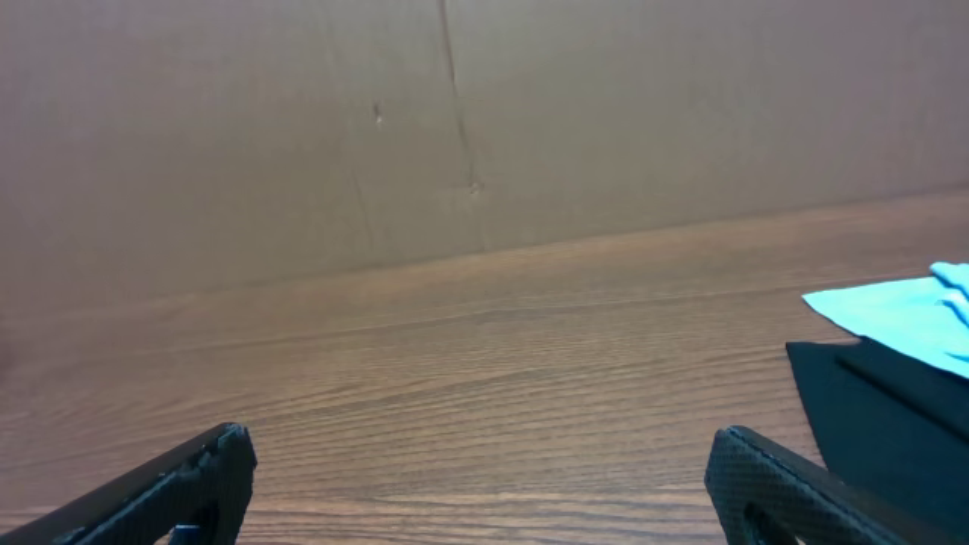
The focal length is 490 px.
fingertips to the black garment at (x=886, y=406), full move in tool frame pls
0.249 meters right, 0.130 meters down and 0.168 meters forward

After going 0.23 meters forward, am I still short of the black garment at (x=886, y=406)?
No

